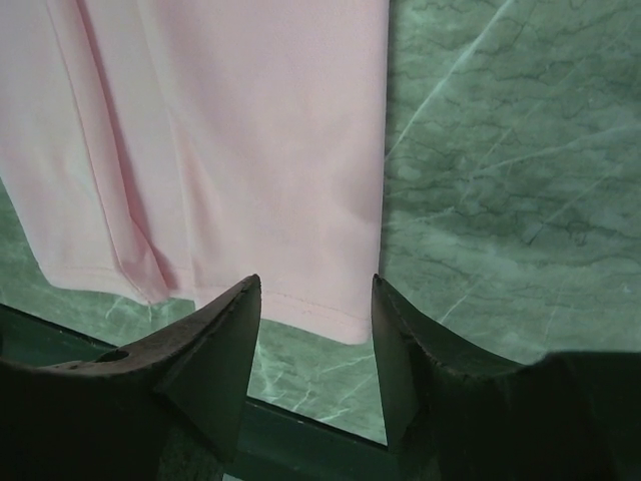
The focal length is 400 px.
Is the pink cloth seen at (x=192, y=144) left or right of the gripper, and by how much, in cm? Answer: 6.6 cm to the left
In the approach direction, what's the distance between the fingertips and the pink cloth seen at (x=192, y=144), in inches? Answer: 3.4 in
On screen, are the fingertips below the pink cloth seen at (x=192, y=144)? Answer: yes
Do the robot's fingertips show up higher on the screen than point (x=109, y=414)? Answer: yes
